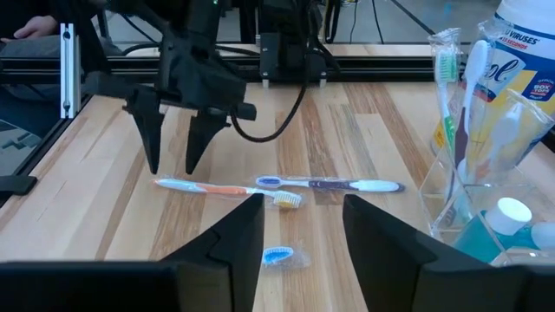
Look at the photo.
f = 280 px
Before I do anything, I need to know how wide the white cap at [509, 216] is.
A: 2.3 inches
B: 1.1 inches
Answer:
B: 1.1 inches
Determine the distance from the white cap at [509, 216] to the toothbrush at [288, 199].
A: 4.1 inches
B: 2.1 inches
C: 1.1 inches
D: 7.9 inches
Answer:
D: 7.9 inches
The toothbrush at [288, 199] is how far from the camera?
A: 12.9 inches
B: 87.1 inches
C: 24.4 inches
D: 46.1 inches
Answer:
A: 12.9 inches
